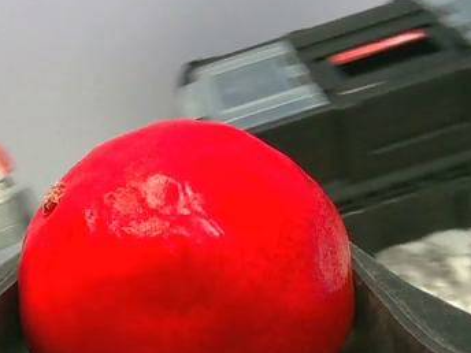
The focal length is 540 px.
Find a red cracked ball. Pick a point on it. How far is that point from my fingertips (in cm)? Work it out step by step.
Where the fingertips would meet: pixel (195, 256), depth ≈ 14.9 cm
Red cracked ball: pixel (188, 288), depth ≈ 9.1 cm
Ahead = object depth − fingertip depth = 9.1 − 14.9 = -5.8 cm
Right of the fingertips ≈ 0.1 cm
Down from the fingertips ≈ -0.2 cm
Total distance = √(ahead² + right² + down²) = √((-5.8)² + 0.1² + (-0.2)²) = 5.8 cm
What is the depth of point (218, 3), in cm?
68.9
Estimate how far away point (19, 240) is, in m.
0.261
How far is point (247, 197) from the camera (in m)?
0.099
